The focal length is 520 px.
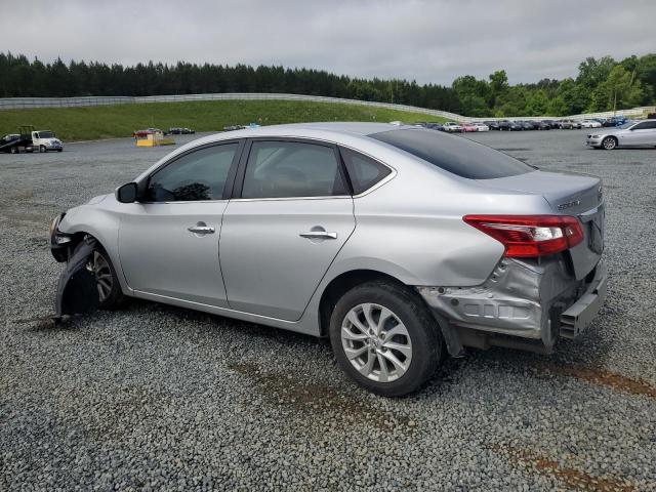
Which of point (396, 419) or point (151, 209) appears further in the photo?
point (151, 209)

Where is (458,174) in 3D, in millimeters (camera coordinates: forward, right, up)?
(3152, 793, 432)

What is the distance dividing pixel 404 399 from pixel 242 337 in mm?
1560

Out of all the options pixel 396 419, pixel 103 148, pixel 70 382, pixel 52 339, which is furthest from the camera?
pixel 103 148

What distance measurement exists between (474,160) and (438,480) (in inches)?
80.8

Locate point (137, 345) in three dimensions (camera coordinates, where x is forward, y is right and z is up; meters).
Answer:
(4.12, -1.51, -0.79)

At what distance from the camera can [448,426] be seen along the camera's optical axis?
2910 mm

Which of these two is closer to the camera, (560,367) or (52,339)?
(560,367)

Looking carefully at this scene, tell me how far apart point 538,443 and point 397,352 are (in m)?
0.89

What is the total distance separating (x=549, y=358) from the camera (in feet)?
11.9

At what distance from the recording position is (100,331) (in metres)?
4.43

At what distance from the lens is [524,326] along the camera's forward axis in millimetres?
2770

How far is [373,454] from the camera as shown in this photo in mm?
2695

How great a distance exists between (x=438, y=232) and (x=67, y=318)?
3587 millimetres

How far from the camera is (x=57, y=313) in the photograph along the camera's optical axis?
4.57 meters

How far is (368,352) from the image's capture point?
3.20 meters

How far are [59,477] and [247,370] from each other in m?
1.35

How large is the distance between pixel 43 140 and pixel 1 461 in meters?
39.7

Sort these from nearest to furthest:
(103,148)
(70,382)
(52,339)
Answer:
(70,382)
(52,339)
(103,148)

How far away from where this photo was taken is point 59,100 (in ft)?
247

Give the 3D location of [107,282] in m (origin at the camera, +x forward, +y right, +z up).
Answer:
(4.81, -2.04, -0.34)

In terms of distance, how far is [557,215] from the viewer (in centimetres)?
279

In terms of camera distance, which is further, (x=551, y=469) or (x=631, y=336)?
(x=631, y=336)
